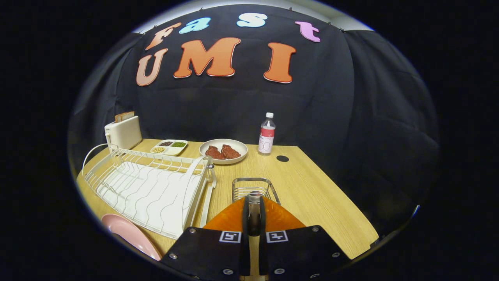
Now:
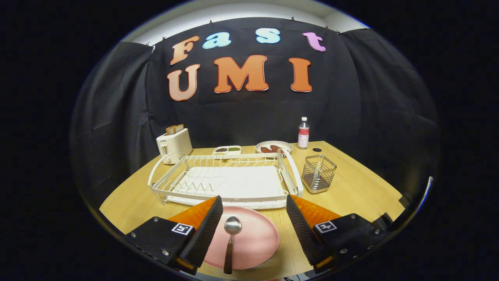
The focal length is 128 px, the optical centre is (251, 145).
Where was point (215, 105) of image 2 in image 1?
[171, 92]
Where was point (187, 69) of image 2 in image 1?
[156, 54]
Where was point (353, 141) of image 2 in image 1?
[335, 150]
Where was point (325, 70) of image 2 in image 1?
[314, 61]
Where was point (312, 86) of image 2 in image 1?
[292, 76]
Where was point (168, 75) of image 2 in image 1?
[140, 60]
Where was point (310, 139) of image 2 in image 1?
[277, 143]
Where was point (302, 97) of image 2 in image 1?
[277, 89]
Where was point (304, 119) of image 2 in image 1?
[269, 116]
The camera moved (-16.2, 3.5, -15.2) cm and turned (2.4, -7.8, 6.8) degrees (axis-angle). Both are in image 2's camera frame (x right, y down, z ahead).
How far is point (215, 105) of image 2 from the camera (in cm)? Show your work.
Same point in image 1: (171, 92)
Lens distortion: too large to triangulate
Depth ≈ 76.7 cm
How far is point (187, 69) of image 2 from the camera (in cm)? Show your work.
Same point in image 1: (156, 54)
Lens distortion: too large to triangulate
Depth ≈ 66.4 cm
